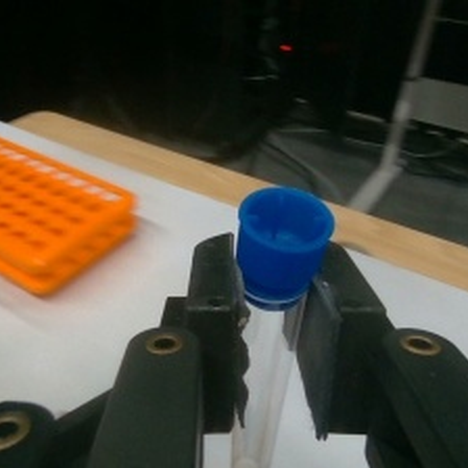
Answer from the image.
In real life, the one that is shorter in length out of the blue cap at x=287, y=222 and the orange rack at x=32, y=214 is the blue cap.
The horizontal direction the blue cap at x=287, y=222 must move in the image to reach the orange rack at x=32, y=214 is left.
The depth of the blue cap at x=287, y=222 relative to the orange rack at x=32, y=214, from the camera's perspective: closer.
